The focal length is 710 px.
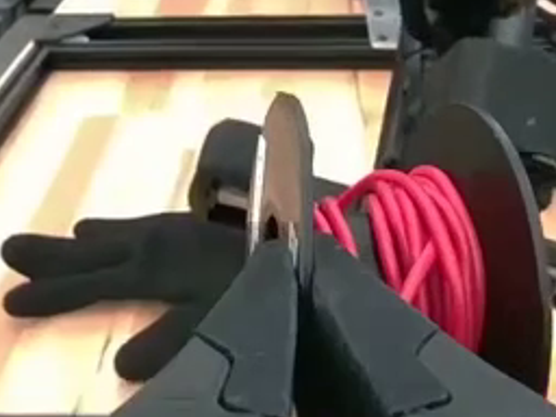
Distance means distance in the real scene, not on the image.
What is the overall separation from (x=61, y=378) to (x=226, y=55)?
336 millimetres

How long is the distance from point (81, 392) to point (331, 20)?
1.354ft

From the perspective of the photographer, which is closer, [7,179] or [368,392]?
[368,392]

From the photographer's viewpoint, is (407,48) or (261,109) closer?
(407,48)

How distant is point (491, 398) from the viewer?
63 millimetres

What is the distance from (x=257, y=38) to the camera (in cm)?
61.8

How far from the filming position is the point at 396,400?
63mm

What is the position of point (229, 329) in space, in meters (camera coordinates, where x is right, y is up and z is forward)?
(-0.005, -0.012, 0.074)

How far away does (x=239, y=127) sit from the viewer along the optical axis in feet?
0.830

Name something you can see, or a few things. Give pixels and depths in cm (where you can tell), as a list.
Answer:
- red-orange cord (424, 250)
- black glove (124, 270): 37.6 cm

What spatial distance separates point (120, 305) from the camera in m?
0.384

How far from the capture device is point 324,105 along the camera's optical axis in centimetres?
55.0

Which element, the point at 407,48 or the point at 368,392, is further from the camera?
the point at 407,48

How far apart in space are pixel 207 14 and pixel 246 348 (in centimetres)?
65.6

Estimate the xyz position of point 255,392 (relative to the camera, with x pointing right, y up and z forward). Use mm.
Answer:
(-2, -16, 62)

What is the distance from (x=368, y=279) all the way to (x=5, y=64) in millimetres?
2422

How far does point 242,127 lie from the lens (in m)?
0.253

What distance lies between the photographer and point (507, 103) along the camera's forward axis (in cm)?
21.2
